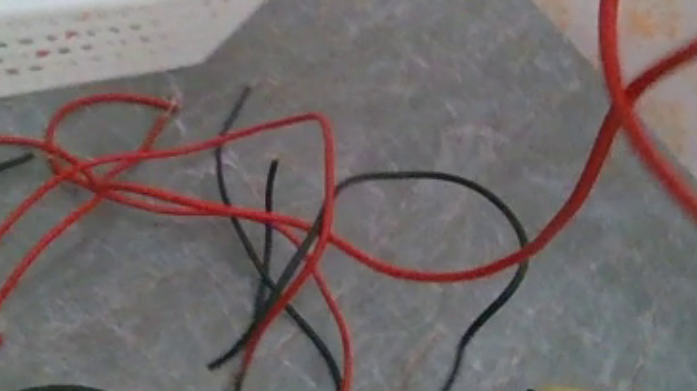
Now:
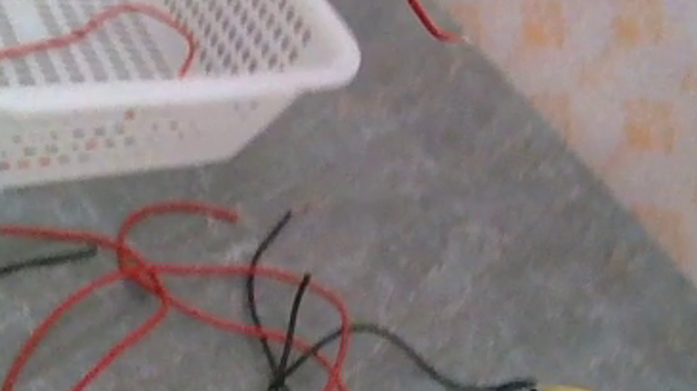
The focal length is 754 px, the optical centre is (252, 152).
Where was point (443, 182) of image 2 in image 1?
[435, 79]
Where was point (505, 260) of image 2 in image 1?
[500, 161]
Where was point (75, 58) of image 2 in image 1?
out of view
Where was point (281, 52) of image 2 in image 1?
out of view
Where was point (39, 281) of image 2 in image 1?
out of view
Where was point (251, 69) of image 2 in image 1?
out of view
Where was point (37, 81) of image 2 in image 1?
out of view
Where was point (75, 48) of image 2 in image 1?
out of view
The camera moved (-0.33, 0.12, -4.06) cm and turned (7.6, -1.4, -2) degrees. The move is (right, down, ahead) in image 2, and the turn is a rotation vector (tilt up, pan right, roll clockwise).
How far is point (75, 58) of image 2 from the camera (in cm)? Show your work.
Same point in image 1: out of view, so can't triangulate
Depth by eye ~ 48.1 cm
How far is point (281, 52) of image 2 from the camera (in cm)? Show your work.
Same point in image 1: out of view, so can't triangulate
Depth by eye ~ 45.1 cm
